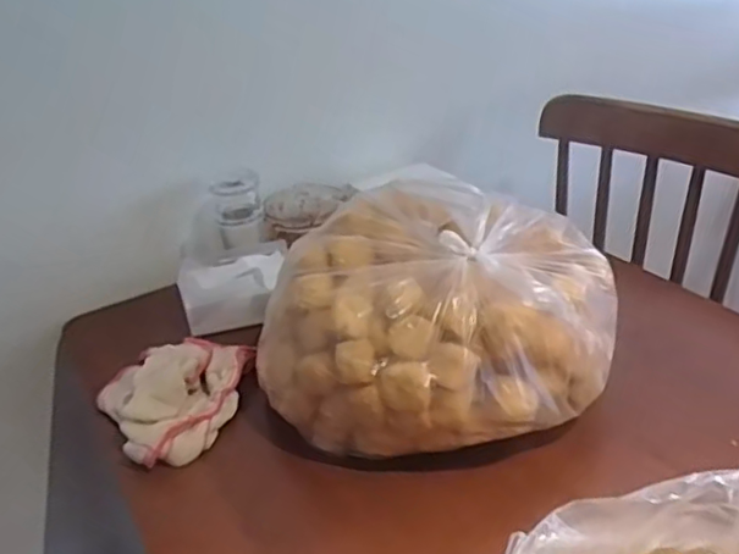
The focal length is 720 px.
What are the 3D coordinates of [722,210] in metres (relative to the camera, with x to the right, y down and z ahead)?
(0.438, -0.083, 0.898)

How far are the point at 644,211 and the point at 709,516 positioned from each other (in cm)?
68.4

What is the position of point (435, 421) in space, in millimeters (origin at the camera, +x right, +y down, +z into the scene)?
(50, 109, 545)

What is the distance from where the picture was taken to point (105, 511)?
0.94 m

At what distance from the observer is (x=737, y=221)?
881 mm

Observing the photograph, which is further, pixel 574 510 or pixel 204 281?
pixel 204 281

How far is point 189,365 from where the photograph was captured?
0.66 meters

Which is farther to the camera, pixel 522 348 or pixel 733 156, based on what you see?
pixel 733 156

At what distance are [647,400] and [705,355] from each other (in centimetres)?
8.0

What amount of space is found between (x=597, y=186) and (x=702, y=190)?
0.470 ft

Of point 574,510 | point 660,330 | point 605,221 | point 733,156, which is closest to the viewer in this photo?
point 574,510

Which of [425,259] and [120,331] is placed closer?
[425,259]

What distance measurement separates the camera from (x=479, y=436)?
567 mm

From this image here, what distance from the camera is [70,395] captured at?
897 mm

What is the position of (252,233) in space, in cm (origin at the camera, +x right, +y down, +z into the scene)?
(-13.6, -5.0, 83.4)

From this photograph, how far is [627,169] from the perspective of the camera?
3.216 ft

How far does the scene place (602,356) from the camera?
57.2 centimetres

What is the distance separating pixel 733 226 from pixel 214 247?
2.082 ft

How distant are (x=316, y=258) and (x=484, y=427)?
19.1 cm

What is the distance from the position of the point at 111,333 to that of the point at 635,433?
0.61 metres

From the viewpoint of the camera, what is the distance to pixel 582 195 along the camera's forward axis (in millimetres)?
1024

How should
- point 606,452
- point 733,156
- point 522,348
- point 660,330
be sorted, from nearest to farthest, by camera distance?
point 522,348, point 606,452, point 660,330, point 733,156

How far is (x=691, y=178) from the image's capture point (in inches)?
36.08
